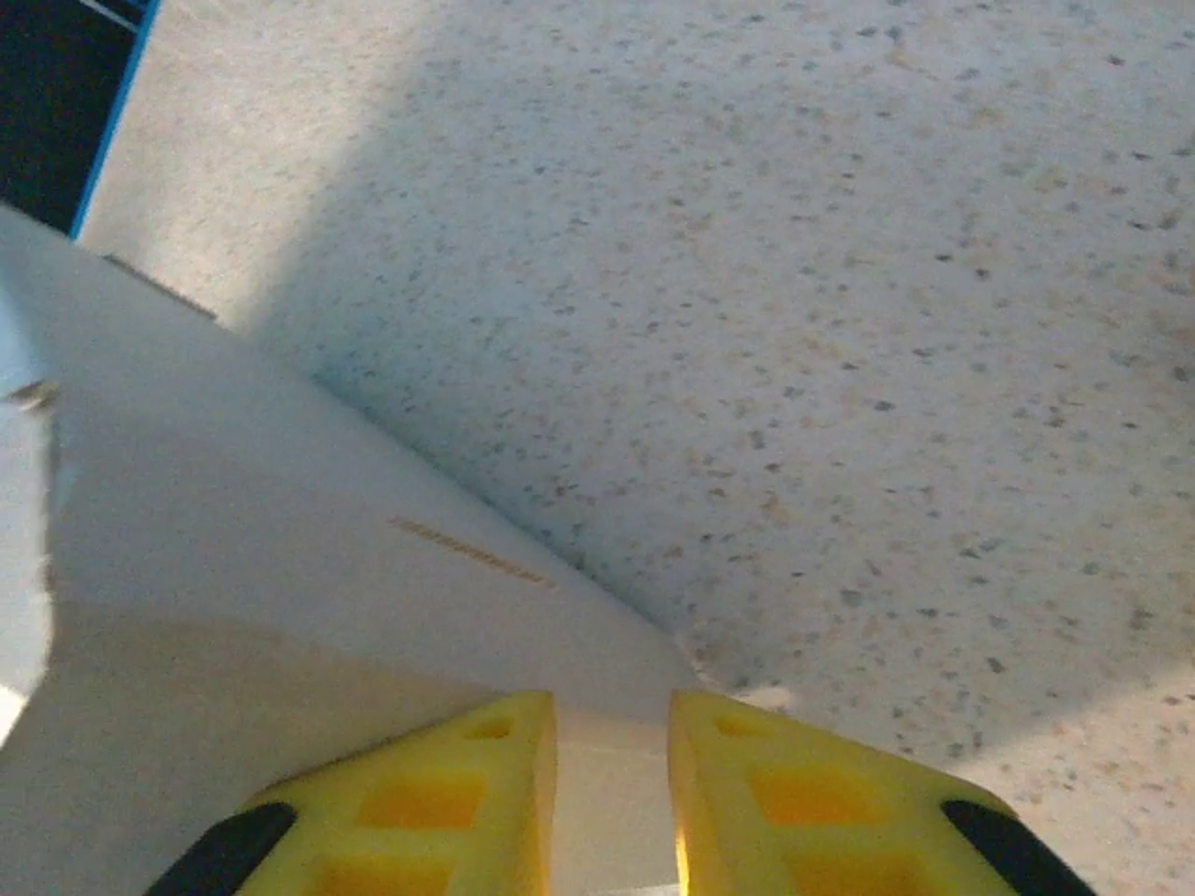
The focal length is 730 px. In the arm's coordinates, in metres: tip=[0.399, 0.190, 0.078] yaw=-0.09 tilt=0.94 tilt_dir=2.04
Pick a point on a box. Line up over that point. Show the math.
Box: pixel (281, 560)
Going straight down, the gripper lands at: (813, 707)
Error right in the picture: about -0.014 m
Error up in the picture: about 0.018 m
Picture right, in the arm's axes = (cos(yaw), sin(yaw)) = (cos(-0.09), sin(-0.09)) = (0.996, -0.090)
Picture up, in the arm's axes = (-sin(yaw), cos(yaw)) = (0.090, 0.996)
Move = error right * picture right + error up * picture up = -0.014 * (0.996, -0.090) + 0.018 * (0.090, 0.996) = (-0.012, 0.019) m
Goal = tip + move = (0.399, 0.190) + (-0.012, 0.019) = (0.387, 0.209) m
Distance to move = sqrt((-0.012)^2 + 0.019^2) = 0.022 m
Lined up already (within 0.02 m)? 0.022 >= 0.02, so no
